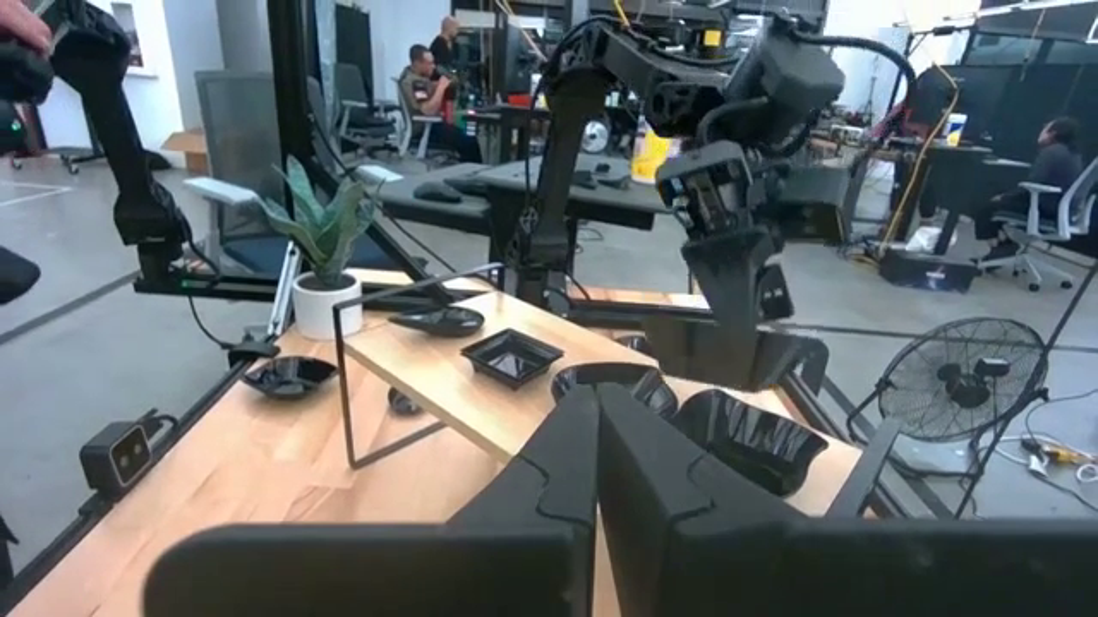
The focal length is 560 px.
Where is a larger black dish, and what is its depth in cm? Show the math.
Location: (757, 439)
Opposite edges: (689, 398), (807, 472)
Apparent size = √((807 - 689)² + (472 - 398)²) = 139 px
Actual size ≈ 8.7 cm
Distance from the camera = focal length · actual size / apparent size = 560 · 8.7 / 139 = 35.1 cm
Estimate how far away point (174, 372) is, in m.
2.21
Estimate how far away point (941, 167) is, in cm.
356.2
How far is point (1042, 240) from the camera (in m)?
3.54
